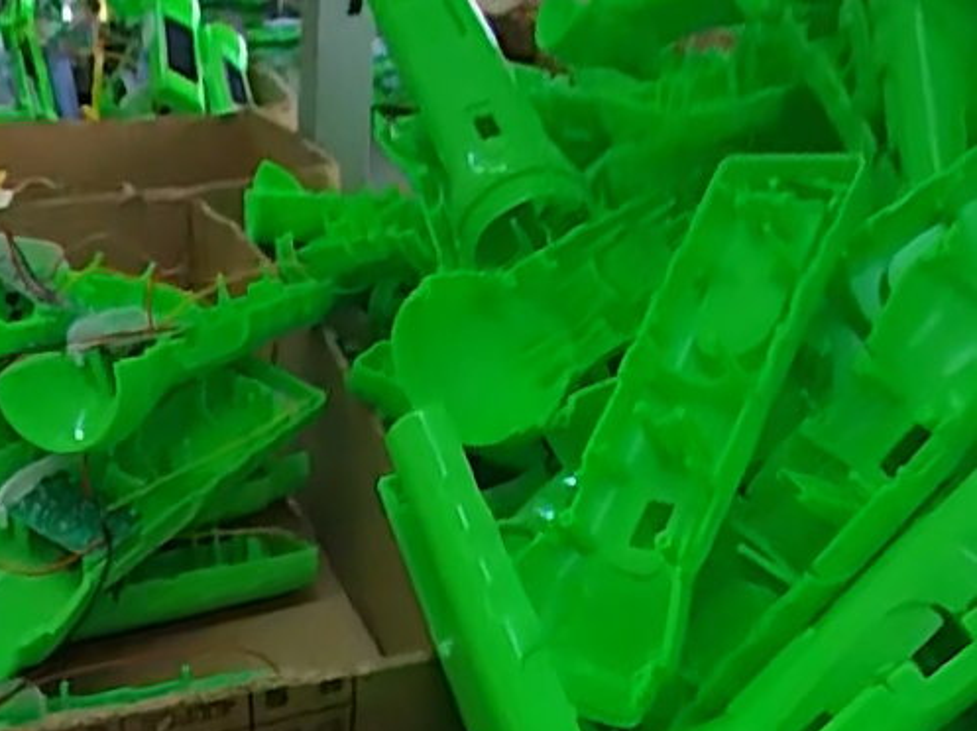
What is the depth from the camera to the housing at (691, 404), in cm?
31.3
